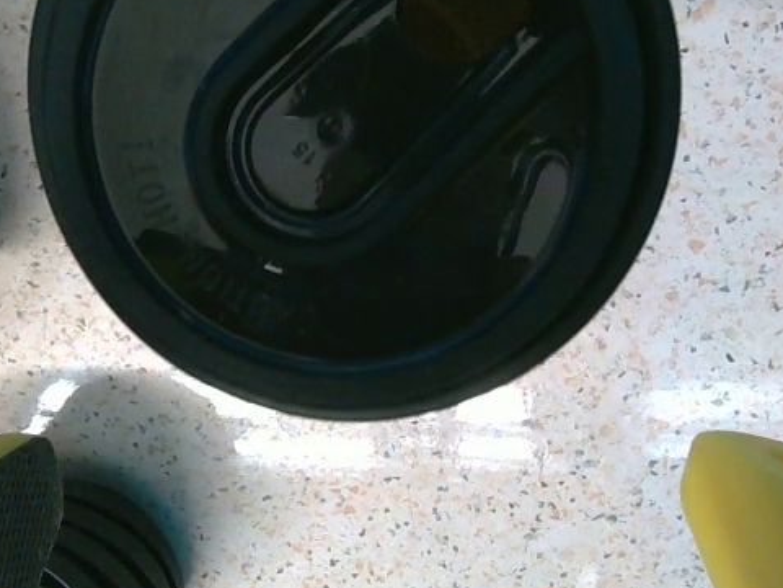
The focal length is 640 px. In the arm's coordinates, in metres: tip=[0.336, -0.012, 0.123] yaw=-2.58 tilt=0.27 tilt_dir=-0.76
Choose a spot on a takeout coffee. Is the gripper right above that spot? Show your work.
Takeout coffee: pixel (354, 106)
Going straight down, the gripper lands at: (387, 264)
Error right in the picture: about -0.001 m
Error up in the picture: about 0.051 m
Picture right, in the arm's axes = (cos(yaw), sin(yaw)) = (cos(-2.58), sin(-2.58)) = (-0.846, -0.533)
Picture up, in the arm's axes = (-sin(yaw), cos(yaw)) = (0.533, -0.846)
Move = error right * picture right + error up * picture up = -0.001 * (-0.846, -0.533) + 0.051 * (0.533, -0.846) = (0.028, -0.043) m
Target = tip + move = (0.336, -0.012) + (0.028, -0.043) = (0.364, -0.055) m
Length of the move = sqrt(0.028^2 + (-0.043)^2) = 0.051 m
Lined up (within 0.02 m)? 0.051 >= 0.02, so no
